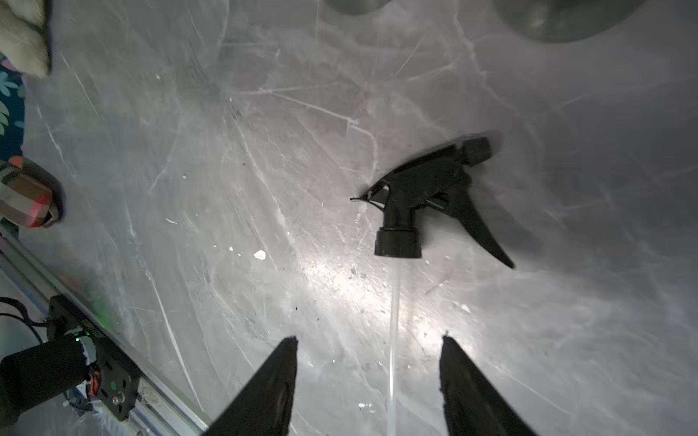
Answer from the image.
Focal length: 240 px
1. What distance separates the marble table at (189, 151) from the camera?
25.0 centimeters
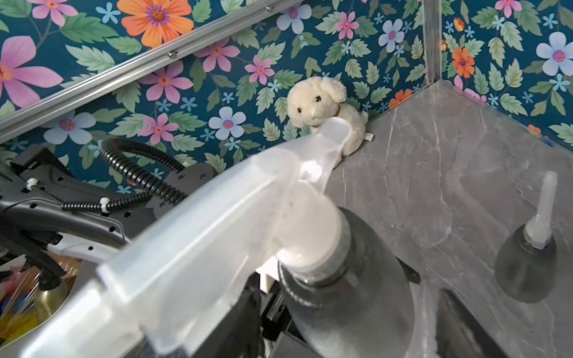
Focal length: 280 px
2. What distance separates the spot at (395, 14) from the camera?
69.0 centimeters
